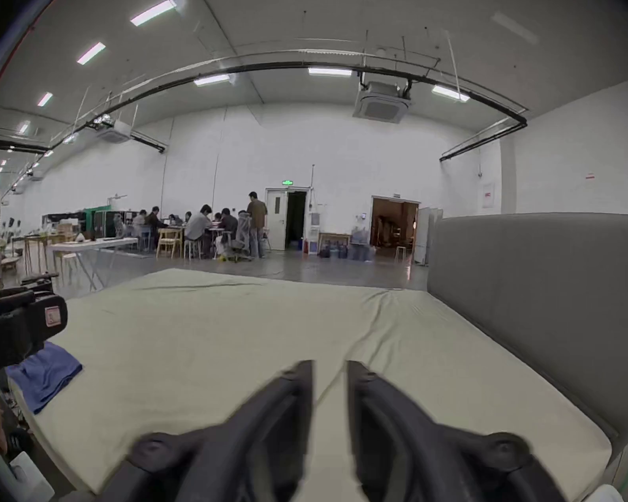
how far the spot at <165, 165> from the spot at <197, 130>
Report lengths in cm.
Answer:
183.5
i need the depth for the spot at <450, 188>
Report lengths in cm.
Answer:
674.1
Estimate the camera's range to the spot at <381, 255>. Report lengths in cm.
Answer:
780.7
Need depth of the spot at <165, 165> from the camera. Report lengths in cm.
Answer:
729.7
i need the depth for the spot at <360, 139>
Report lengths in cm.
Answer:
685.0
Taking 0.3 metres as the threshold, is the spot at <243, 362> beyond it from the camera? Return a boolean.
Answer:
True
